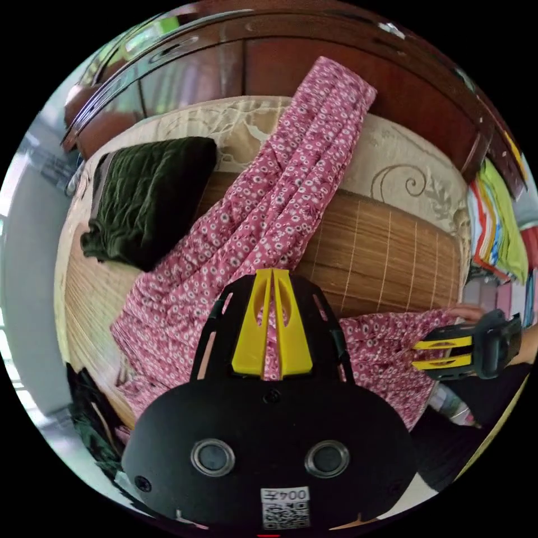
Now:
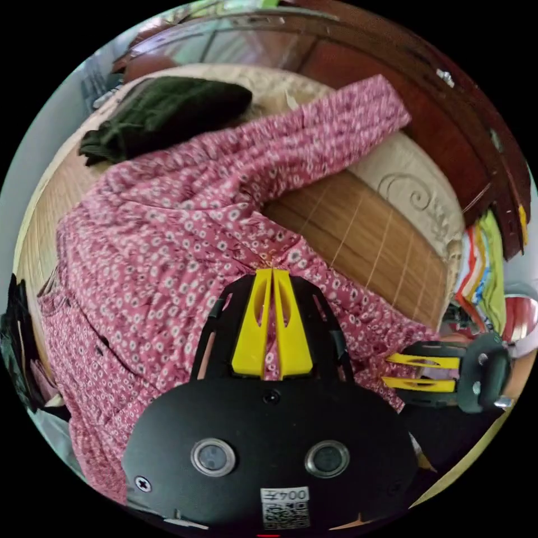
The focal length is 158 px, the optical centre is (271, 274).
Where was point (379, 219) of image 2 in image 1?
[379, 228]
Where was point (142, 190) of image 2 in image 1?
[179, 296]
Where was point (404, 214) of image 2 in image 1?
[403, 207]
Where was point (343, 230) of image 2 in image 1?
[348, 257]
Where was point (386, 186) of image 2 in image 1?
[379, 187]
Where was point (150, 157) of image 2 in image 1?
[168, 265]
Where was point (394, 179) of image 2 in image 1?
[385, 174]
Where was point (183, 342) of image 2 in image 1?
hidden
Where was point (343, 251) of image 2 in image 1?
[352, 278]
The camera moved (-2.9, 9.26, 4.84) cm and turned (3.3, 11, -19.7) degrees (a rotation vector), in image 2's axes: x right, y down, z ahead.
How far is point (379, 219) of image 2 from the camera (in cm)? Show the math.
Match in image 1: (379, 228)
Lens distortion: too large to triangulate
Depth by eye ≈ 23.5 cm
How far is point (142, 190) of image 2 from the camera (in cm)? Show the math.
Match in image 1: (179, 296)
Lens distortion: too large to triangulate
Depth by eye ≈ 14.5 cm
